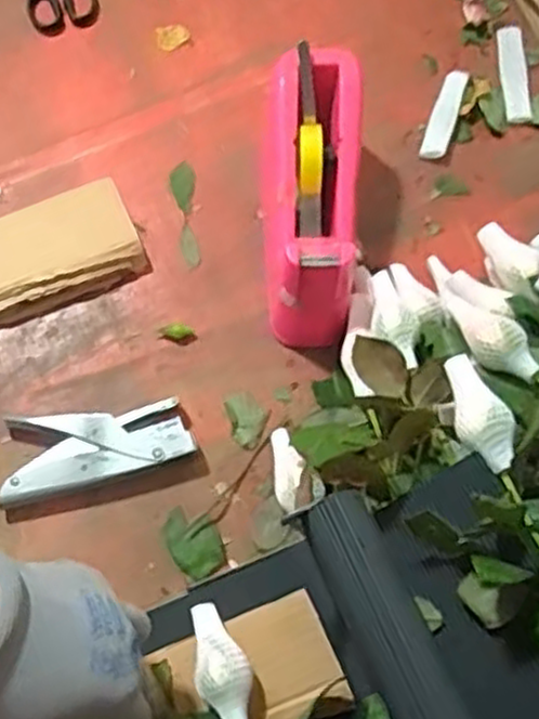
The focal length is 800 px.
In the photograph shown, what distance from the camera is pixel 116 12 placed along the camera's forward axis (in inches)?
30.47

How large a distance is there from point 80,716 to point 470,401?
29.7 centimetres

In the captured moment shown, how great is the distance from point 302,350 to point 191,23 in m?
0.339

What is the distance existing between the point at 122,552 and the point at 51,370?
0.162 metres

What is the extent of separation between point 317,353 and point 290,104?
192 mm

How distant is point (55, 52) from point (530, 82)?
0.436m

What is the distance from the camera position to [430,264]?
0.667 m

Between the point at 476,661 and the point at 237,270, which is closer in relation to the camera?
the point at 476,661

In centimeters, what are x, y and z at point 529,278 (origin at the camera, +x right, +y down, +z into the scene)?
(18.6, -5.6, 61.1)

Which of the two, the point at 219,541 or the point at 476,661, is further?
the point at 219,541

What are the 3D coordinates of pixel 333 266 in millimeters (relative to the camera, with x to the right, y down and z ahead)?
(43, -63, 574)

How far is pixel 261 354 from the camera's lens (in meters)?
0.650

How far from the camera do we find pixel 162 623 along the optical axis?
0.514 m

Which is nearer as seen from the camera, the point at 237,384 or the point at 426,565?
the point at 426,565

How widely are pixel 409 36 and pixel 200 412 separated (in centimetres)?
40.3

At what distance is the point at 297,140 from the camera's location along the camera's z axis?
24.47 inches

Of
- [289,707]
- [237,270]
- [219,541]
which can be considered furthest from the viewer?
[237,270]

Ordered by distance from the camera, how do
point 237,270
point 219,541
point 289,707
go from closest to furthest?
1. point 289,707
2. point 219,541
3. point 237,270

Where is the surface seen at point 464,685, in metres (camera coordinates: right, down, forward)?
(0.118, 0.201, 0.491)

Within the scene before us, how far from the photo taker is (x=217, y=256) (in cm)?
68.6

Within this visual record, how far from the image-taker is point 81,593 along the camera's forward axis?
1.277 feet

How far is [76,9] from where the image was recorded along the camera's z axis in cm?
76.8

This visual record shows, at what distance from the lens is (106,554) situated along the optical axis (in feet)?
1.919
